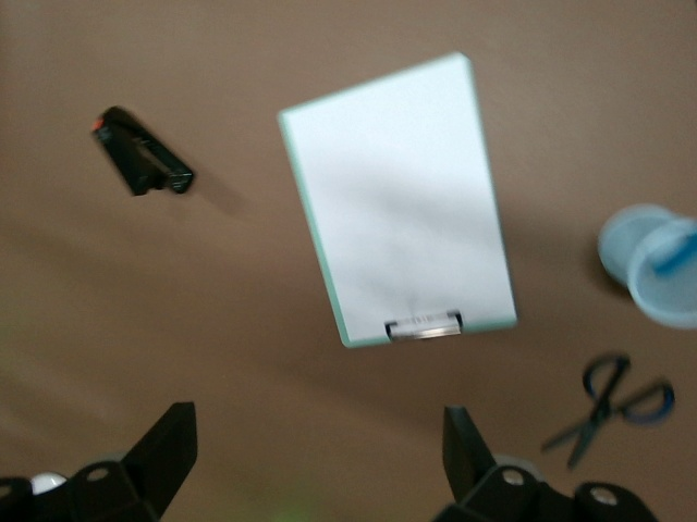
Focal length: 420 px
What translation of the gripper, in its own frame, lands the fingertips on the clipboard seen at (388,151)?
(A) 2 inches left; 6 inches down; 13 inches forward
(B) 2 inches left; 6 inches up; 13 inches forward
(C) 2 inches right; 6 inches down; 13 inches forward
(D) 2 inches right; 6 inches up; 13 inches forward
(D) 2 inches right; 6 inches up; 13 inches forward
wrist view, how much up or down to line the jaws with the pen cup?
(A) 2 inches up
(B) 2 inches down
(A) 2 inches up
which way to nudge the arm for the pen cup, left or right
(A) left
(B) right
(B) right
Tell me the distance from the camera to the pen cup.
(A) 26 inches
(B) 14 inches
(C) 8 inches
(D) 4 inches
(B) 14 inches
